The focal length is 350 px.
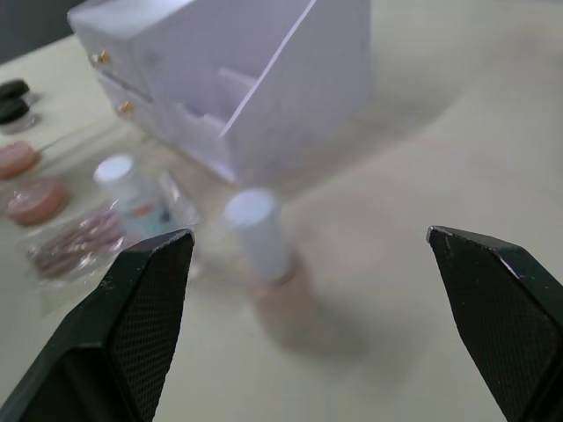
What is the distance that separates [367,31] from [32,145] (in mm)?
415

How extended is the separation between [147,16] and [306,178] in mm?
198

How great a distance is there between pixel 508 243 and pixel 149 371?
81mm

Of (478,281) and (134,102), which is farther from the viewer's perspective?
(134,102)

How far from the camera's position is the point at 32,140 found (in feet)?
1.44

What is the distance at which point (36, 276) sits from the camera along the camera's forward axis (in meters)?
0.27

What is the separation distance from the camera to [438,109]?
1.092ft

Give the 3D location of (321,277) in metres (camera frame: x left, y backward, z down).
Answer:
(-0.024, -0.220, 0.044)

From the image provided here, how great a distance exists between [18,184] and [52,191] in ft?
0.26

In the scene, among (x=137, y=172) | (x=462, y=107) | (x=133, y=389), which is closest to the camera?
(x=133, y=389)

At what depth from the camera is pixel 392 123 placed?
0.33 metres

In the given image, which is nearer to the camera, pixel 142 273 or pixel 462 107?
pixel 142 273

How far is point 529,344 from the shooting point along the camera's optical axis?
0.06 meters

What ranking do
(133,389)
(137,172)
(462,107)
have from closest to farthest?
(133,389)
(137,172)
(462,107)

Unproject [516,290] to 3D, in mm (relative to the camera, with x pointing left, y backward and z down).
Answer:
(-44, -64, 15)

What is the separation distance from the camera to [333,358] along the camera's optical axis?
0.19 m

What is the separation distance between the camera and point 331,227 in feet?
0.82

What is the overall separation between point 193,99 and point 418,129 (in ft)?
0.73

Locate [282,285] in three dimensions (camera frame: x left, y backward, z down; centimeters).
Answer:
(0.0, -22.0, 4.9)

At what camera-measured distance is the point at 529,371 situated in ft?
0.20

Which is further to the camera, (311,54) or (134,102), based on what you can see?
(134,102)

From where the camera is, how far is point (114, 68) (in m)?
0.36
